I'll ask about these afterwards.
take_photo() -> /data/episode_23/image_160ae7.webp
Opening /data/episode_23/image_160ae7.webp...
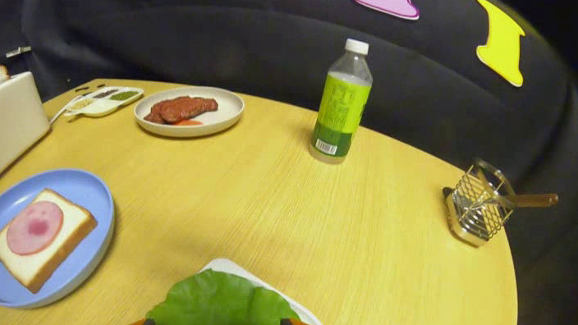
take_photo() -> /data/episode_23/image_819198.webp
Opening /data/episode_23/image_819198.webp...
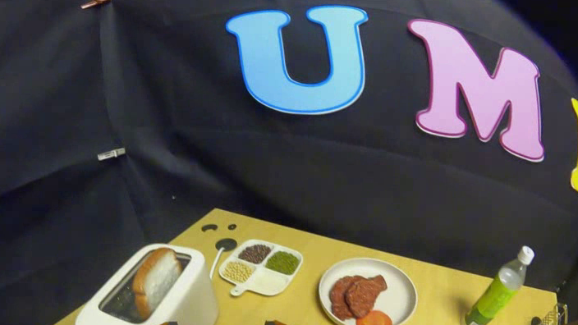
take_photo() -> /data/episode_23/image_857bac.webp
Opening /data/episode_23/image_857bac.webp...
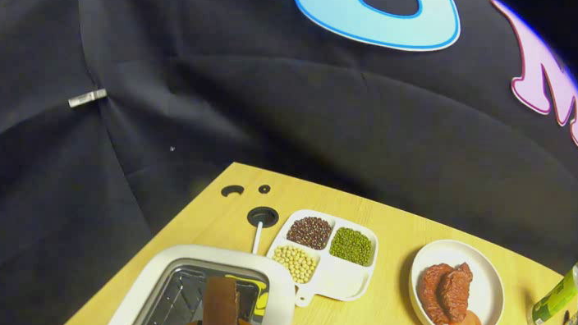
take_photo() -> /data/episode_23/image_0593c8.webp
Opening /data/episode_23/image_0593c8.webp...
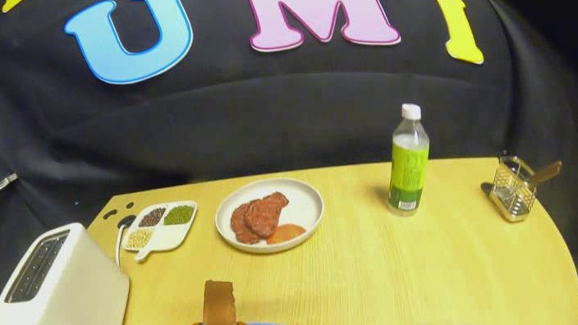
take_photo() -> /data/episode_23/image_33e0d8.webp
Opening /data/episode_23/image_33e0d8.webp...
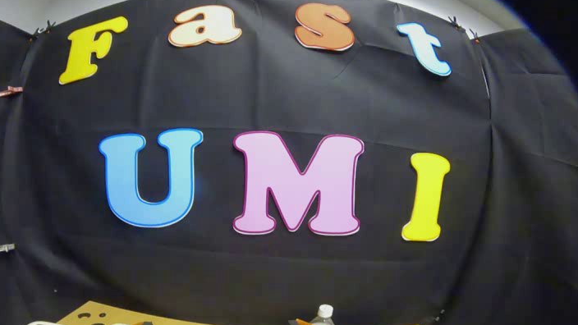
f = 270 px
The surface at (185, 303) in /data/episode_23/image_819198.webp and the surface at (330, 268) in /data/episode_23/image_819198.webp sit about 0.31 m from each other.
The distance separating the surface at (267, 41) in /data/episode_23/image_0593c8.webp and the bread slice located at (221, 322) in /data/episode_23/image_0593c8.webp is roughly 0.58 m.
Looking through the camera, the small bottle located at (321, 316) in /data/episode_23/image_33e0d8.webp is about 0.46 m away.
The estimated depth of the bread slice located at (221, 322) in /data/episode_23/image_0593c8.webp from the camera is 0.10 m.
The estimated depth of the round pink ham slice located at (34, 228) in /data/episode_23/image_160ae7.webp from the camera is 0.18 m.
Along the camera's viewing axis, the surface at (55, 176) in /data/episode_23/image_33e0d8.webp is 0.66 m out.
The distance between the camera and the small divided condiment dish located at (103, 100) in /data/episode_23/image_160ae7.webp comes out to 0.49 m.
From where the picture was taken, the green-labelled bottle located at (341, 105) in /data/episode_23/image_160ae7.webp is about 0.37 m away.
